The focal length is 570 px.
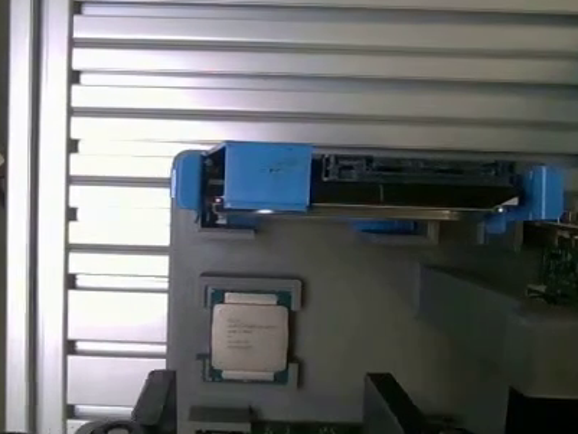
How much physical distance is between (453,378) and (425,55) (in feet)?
0.610

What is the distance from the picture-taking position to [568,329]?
198mm

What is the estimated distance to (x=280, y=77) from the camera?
331 mm

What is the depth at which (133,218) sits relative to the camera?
325mm

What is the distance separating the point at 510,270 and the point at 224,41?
207mm

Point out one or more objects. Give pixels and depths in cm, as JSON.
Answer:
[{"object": "tray", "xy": [368, 309], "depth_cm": 33.1}, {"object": "cpu", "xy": [251, 336], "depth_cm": 31.2}, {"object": "hard drive", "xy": [368, 183], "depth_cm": 17.9}]

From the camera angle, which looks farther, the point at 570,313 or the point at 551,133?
the point at 551,133

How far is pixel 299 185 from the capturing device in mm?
172

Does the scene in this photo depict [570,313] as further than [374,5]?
No

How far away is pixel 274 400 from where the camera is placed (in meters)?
0.327

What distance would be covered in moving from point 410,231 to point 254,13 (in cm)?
15.1

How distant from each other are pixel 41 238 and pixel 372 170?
225 millimetres

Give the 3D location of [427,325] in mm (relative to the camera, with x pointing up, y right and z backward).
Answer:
(-62, 78, -334)

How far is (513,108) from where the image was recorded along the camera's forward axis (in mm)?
344

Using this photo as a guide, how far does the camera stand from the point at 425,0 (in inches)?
13.25

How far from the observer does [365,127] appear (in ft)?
1.104

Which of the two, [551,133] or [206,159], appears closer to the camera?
[206,159]

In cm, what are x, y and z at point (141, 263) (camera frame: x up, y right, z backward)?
(-2.7, -8.7, -32.6)
